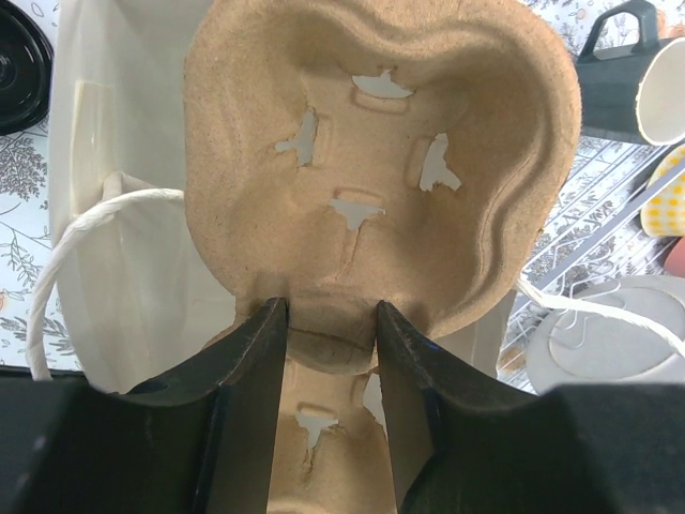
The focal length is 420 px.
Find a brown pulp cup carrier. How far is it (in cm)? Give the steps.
Pixel: (486, 75)
Endpoints: (186, 186), (559, 186)
Span in pixels = 559 - 186 = 373 px
Real span ≈ 10.2 cm
Distance = focal length · real span / span in pixels = 420 · 10.2 / 373 = 11.5 cm
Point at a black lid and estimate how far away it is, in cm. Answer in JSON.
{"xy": [25, 45], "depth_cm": 27.1}
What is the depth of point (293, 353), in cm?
14.9
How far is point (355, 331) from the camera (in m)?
0.15
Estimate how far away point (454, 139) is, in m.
0.14
